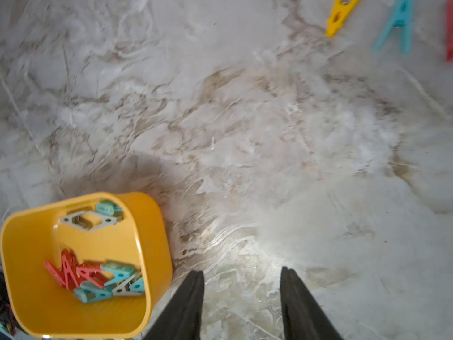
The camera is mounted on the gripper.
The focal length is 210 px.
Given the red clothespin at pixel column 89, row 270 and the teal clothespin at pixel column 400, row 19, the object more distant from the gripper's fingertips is the red clothespin.
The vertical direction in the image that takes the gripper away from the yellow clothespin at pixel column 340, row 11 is down.
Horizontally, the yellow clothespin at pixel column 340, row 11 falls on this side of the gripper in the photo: right
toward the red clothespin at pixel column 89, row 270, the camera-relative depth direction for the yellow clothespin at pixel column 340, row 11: farther
